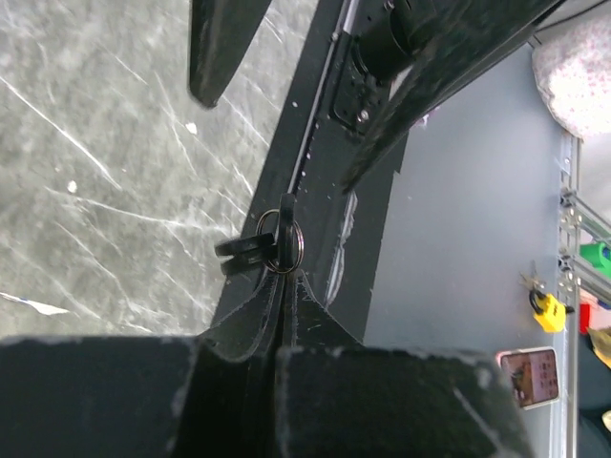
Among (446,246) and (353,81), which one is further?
(446,246)

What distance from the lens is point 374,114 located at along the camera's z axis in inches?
17.02

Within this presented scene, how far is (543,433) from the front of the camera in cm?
53.2

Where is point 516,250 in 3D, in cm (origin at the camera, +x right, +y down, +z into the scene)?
(32.1, 2.9, 56.2)

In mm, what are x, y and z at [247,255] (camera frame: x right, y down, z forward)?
(-20, 8, 130)

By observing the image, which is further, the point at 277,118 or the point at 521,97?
the point at 521,97

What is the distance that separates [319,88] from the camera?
0.408 metres

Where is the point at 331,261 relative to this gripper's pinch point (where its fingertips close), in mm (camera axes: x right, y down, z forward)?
(34, 13, 230)

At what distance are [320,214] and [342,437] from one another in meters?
0.354

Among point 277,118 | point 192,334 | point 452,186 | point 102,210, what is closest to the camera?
point 102,210

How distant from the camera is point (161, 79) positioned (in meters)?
0.318

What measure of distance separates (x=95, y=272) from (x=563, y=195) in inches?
29.23

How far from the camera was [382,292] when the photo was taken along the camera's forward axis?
1.338ft

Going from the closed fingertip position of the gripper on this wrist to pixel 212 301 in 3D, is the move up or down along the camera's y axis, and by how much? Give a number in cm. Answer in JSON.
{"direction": "down", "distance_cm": 4.2}

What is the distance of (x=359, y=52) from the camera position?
1.401 ft

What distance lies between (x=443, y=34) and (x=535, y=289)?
1.963 feet

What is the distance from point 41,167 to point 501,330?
55.5 centimetres

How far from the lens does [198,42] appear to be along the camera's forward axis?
0.099 m

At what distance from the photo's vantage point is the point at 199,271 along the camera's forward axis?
12.27 inches

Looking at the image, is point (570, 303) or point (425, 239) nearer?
point (425, 239)

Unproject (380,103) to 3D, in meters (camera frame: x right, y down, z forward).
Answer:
(0.090, -0.151, 0.439)

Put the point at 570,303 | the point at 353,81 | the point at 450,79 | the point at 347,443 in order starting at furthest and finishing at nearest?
the point at 570,303 → the point at 353,81 → the point at 450,79 → the point at 347,443

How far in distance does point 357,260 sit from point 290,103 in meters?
0.178

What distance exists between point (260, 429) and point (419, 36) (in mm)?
380

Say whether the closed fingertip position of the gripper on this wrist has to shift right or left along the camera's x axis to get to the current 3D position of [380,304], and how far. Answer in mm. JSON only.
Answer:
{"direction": "right", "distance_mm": 88}

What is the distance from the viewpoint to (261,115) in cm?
36.5

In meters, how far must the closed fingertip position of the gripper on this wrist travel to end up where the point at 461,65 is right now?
0.097
